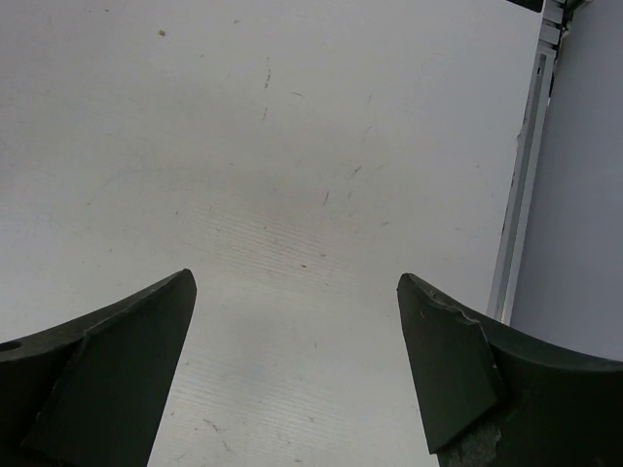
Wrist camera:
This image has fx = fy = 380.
Input: Say the depth of point (x=156, y=413). Measure in centimetres. Roughly is fine. Answer in JSON.
Output: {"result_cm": 11}
Input: Looking at this photo, what's the depth of point (x=512, y=32) (centimetres)? Roughly is fine. Answer in JSON.
Output: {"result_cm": 43}
Input: How far from the camera would you say point (x=85, y=329) is (centimetres)? Roughly is fine. Answer in JSON.
Output: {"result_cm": 9}
